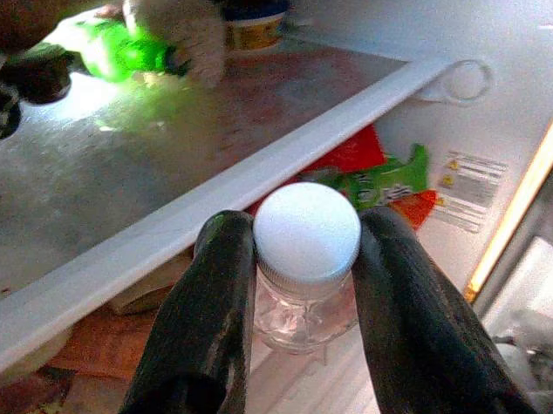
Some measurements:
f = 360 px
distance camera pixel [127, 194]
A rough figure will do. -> Roughly 0.23m.
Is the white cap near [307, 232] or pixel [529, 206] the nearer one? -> That would be the white cap near [307, 232].
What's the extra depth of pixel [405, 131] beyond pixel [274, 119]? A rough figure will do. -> by 0.13m
